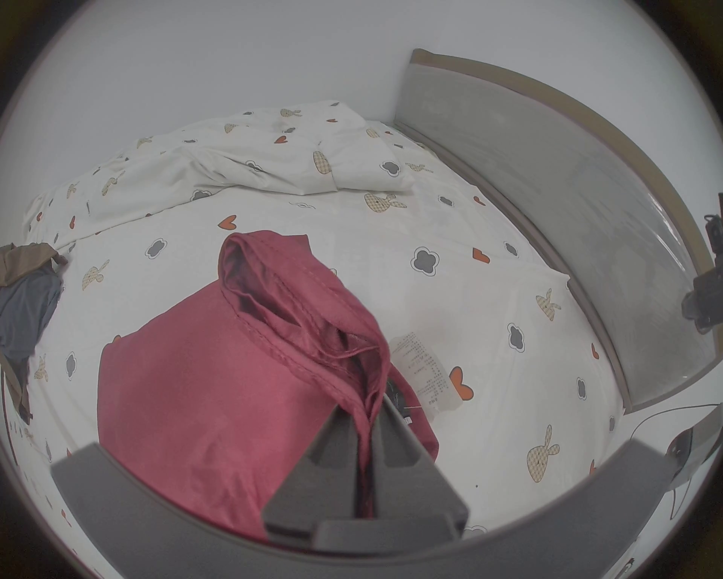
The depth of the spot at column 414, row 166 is 52.4 cm.
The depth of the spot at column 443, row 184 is 49.1 cm.
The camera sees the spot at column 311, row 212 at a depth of 32.7 cm.
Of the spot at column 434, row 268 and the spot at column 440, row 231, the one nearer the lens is the spot at column 434, row 268.
